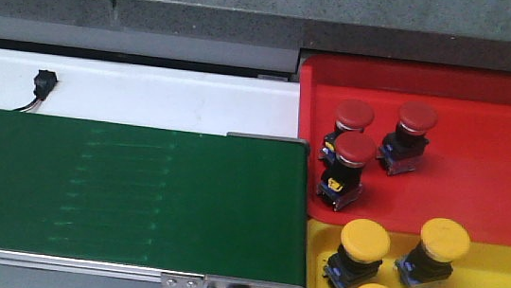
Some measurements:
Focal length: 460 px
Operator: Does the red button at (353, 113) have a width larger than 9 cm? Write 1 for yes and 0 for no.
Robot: 0
